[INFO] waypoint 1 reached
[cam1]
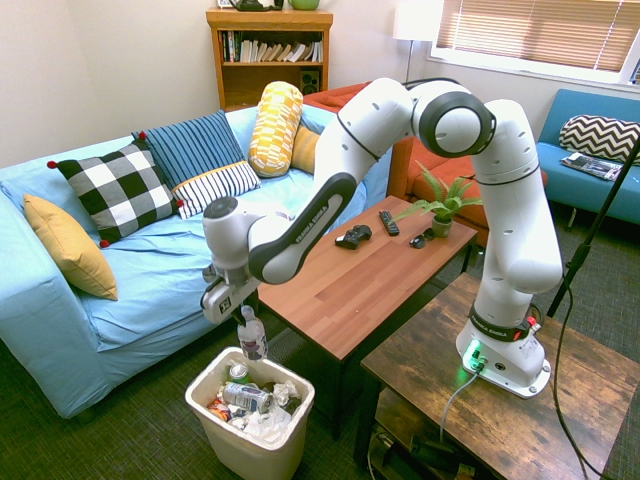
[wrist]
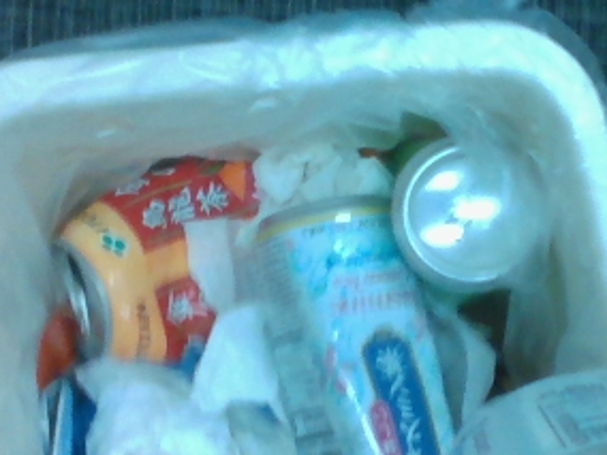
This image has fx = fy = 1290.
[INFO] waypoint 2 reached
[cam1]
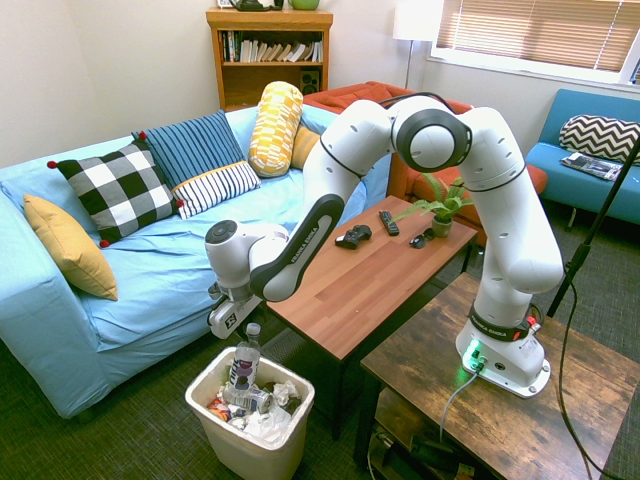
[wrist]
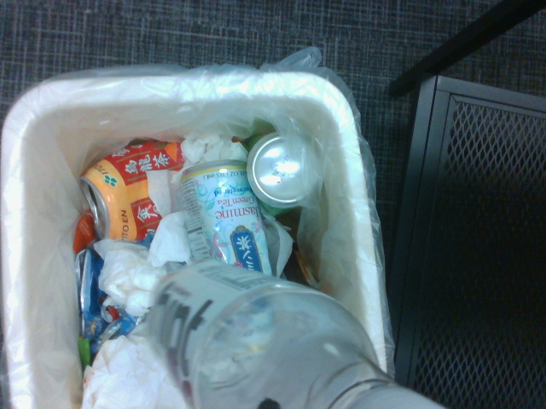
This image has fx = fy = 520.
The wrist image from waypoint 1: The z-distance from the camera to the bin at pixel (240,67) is 432 millimeters.
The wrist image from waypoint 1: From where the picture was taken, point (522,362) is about 521 millimeters away.
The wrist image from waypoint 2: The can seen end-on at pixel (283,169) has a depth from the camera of 381 millimeters.
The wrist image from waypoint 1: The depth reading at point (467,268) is 465 millimeters.
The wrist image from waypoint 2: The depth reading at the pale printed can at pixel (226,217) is 396 millimeters.
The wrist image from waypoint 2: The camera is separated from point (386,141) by 762 millimeters.
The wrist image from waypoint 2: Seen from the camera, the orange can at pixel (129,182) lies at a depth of 416 millimeters.
